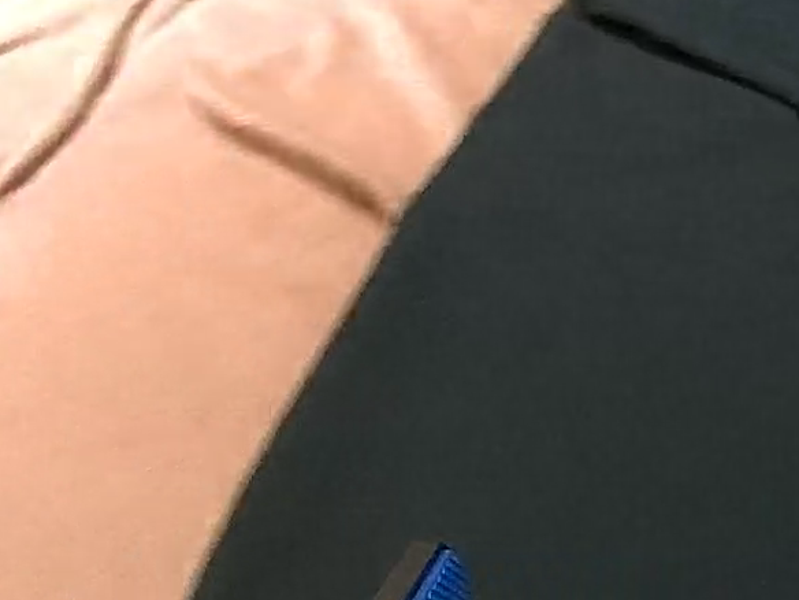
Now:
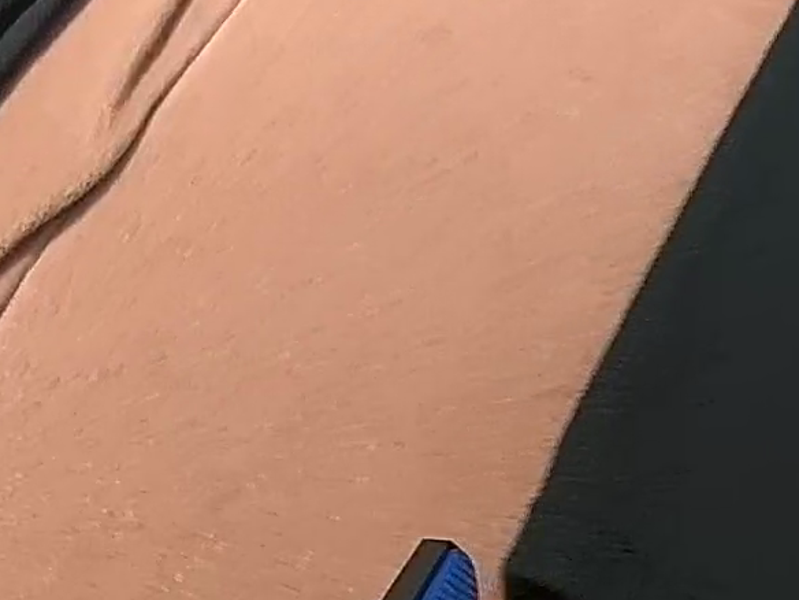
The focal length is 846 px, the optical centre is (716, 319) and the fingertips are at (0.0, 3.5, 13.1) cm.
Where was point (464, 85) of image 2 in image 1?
[23, 477]
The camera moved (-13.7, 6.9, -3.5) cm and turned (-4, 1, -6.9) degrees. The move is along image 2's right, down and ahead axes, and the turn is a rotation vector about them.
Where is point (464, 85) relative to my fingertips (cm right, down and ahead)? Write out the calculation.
Same point in image 1: (23, 477)
Lens distortion: too large to triangulate
Depth ~ 21.3 cm
Right of the camera ~ -6.7 cm
Down from the camera ~ -6.2 cm
Offset = (right, down, depth) - fingertips = (-6.7, -6.2, 21.3) - (0.0, 3.5, 13.1) = (-6.7, -9.7, 8.2) cm
Between the fingers? no
